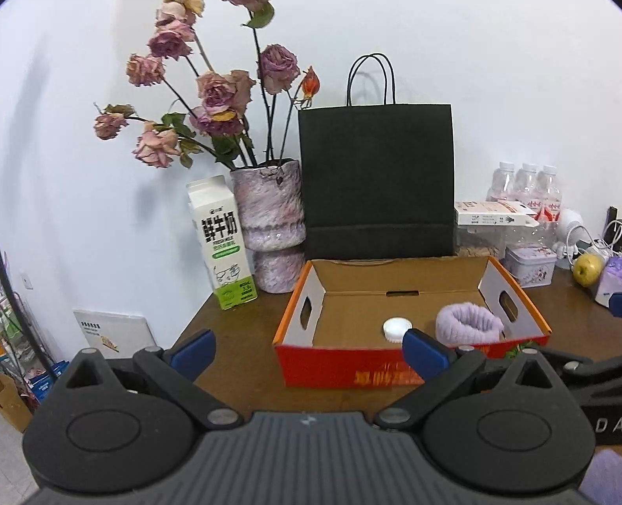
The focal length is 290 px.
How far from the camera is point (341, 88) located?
1.641ft

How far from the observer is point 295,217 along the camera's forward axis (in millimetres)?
503

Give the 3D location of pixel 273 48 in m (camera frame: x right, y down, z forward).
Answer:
(-0.052, -0.284, 0.332)

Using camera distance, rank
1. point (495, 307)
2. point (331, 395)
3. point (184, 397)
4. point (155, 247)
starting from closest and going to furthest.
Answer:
point (184, 397)
point (331, 395)
point (495, 307)
point (155, 247)

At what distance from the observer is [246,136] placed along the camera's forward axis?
1.400 feet

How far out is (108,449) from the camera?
1.49 inches

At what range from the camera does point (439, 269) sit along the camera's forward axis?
1.548 feet

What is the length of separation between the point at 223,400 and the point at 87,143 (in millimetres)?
764

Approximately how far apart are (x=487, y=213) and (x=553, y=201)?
0.243m

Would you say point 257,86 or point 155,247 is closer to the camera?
point 257,86

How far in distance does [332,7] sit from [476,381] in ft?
2.086

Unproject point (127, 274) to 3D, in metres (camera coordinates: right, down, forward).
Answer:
(-0.538, 0.061, 0.740)

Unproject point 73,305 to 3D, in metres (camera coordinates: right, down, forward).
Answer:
(-0.928, 0.201, 0.851)

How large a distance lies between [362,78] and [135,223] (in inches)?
25.44

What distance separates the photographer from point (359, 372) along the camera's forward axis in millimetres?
301

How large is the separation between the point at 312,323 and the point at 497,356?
0.264 metres

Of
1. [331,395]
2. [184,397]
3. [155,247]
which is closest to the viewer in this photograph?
[184,397]

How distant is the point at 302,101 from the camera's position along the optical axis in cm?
32.2

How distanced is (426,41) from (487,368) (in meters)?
0.599

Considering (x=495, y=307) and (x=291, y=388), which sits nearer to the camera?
(x=291, y=388)

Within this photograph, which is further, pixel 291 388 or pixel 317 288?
pixel 317 288

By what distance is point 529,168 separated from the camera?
18.48 inches

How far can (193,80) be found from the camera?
0.519 meters
